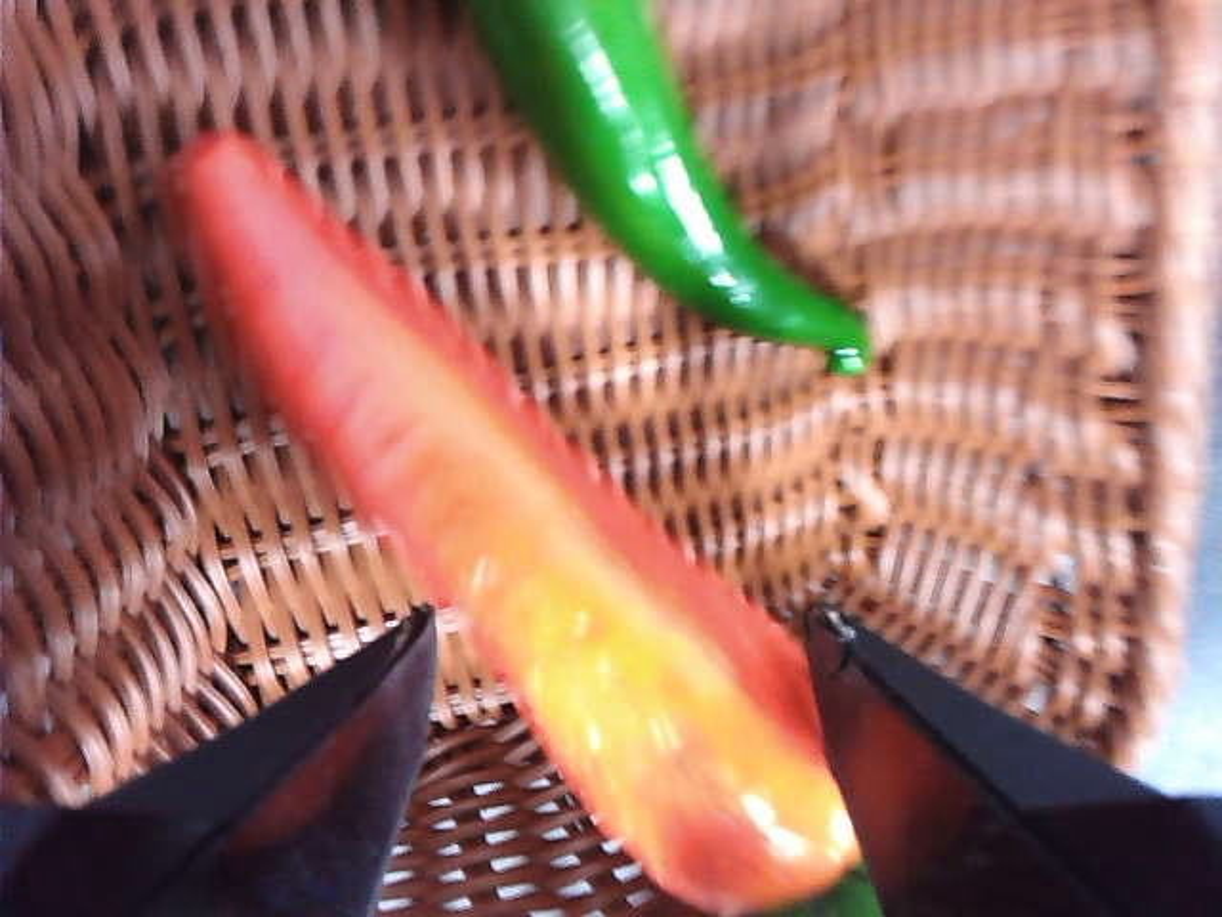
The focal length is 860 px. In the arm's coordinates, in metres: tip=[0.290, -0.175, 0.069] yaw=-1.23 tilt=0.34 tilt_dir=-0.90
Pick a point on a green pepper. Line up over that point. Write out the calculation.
Green pepper: pixel (650, 172)
Spot straight below the gripper: (632, 668)
Gap right in the picture: about 0.015 m
Gap up in the picture: about 0.069 m
Picture right, in the arm's axes = (cos(yaw), sin(yaw)) = (cos(-1.23), sin(-1.23)) = (0.334, -0.942)
Picture up, in the arm's axes = (-sin(yaw), cos(yaw)) = (0.942, 0.334)
Move = gap right * picture right + gap up * picture up = 0.015 * (0.334, -0.942) + 0.069 * (0.942, 0.334) = (0.070, 0.009) m
Goal = tip + move = (0.290, -0.175) + (0.070, 0.009) = (0.360, -0.166) m
Distance to move = sqrt(0.070^2 + 0.009^2) = 0.071 m
Lined up already (within 0.02 m)? 0.071 >= 0.02, so no
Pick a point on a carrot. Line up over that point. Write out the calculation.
Carrot: pixel (516, 574)
Spot straight below the gripper: (632, 668)
Gap right in the picture: about -0.015 m
Gap up in the picture: about 0.015 m
Picture right, in the arm's axes = (cos(yaw), sin(yaw)) = (cos(-1.23), sin(-1.23)) = (0.334, -0.942)
Picture up, in the arm's axes = (-sin(yaw), cos(yaw)) = (0.942, 0.334)
Move = gap right * picture right + gap up * picture up = -0.015 * (0.334, -0.942) + 0.015 * (0.942, 0.334) = (0.009, 0.019) m
Goal = tip + move = (0.290, -0.175) + (0.009, 0.019) = (0.299, -0.156) m
Distance to move = sqrt(0.009^2 + 0.019^2) = 0.021 m
Lined up already (within 0.02 m)? 0.021 >= 0.02, so no
